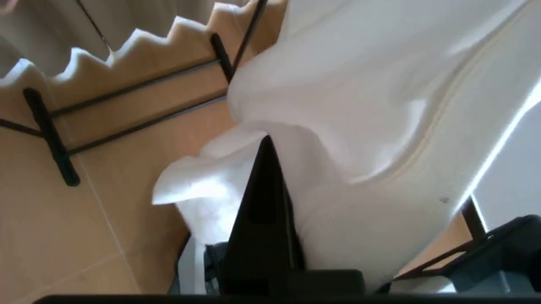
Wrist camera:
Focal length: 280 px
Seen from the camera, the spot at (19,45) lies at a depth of 85.9 cm.
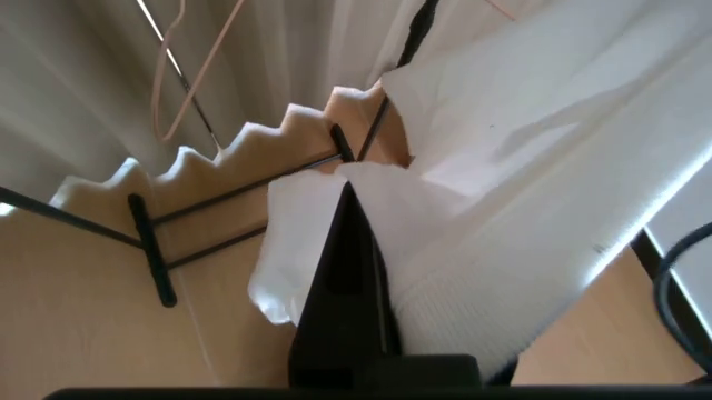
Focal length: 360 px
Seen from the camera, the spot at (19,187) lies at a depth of 109.5 cm.
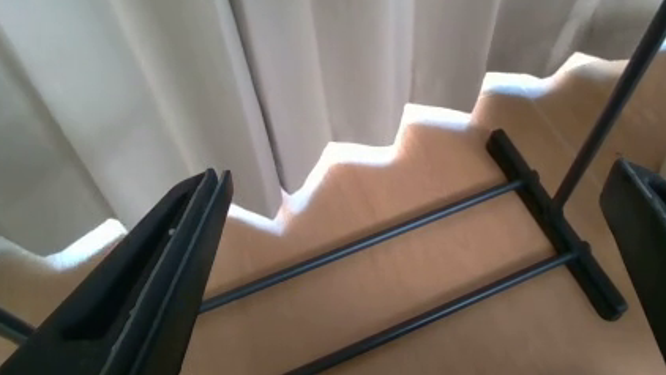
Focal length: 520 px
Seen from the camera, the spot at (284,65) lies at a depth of 77.0 cm.
